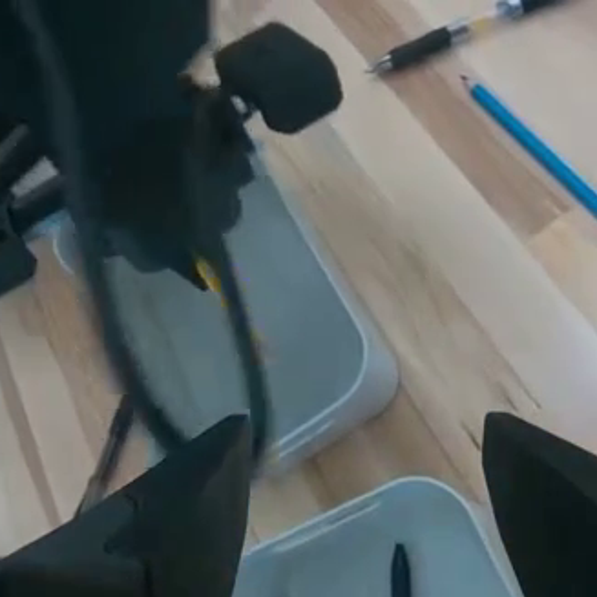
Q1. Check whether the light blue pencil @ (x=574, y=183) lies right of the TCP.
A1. yes

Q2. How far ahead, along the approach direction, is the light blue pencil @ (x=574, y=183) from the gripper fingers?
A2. Approx. 22.1 cm.

